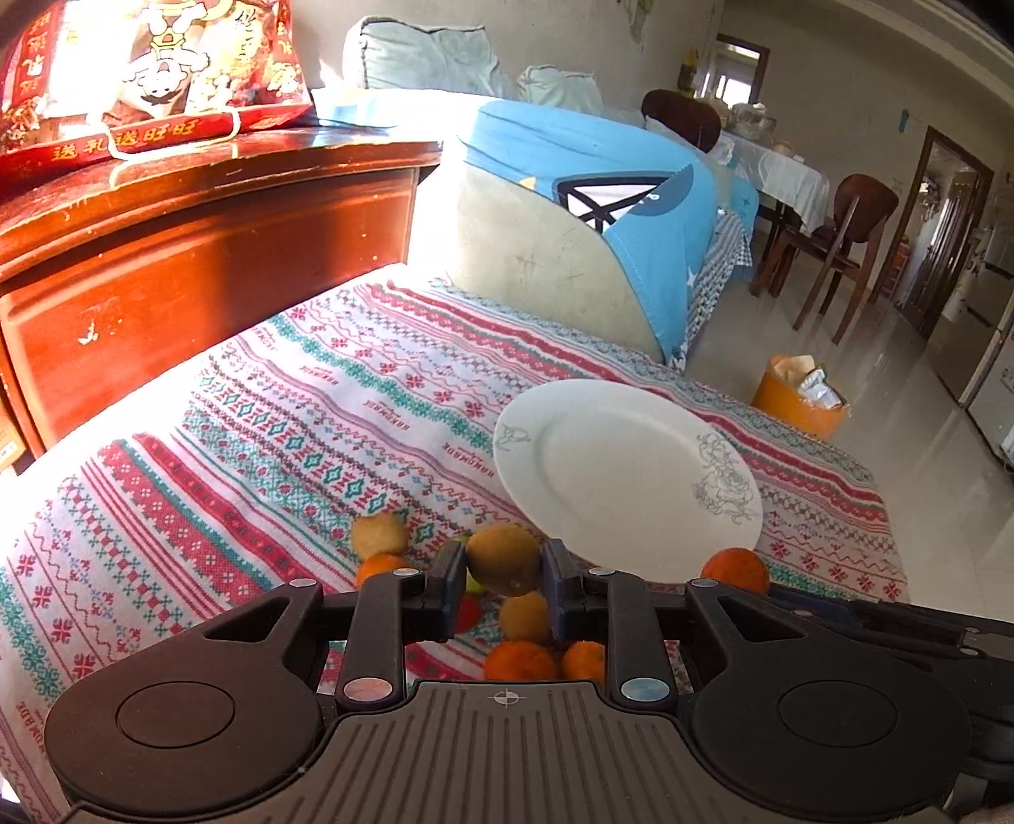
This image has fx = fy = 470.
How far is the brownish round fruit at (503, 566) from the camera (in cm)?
14.6
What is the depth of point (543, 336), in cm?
45.2
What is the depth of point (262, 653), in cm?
6.5
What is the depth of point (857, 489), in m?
0.37
